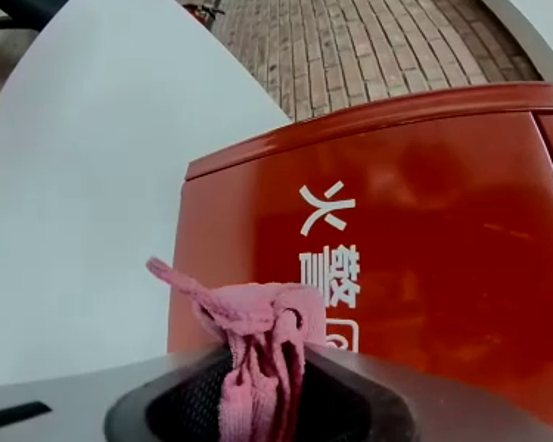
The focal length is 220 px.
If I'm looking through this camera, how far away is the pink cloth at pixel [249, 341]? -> Roughly 3.3 inches from the viewpoint.
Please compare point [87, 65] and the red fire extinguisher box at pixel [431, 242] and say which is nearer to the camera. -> It's the red fire extinguisher box at pixel [431, 242].
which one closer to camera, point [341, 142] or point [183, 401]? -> Point [183, 401] is nearer.
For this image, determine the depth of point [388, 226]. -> I'd say 4.6 inches.
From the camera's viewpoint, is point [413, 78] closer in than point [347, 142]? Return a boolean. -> false
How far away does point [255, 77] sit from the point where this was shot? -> Approximately 35.0 inches.
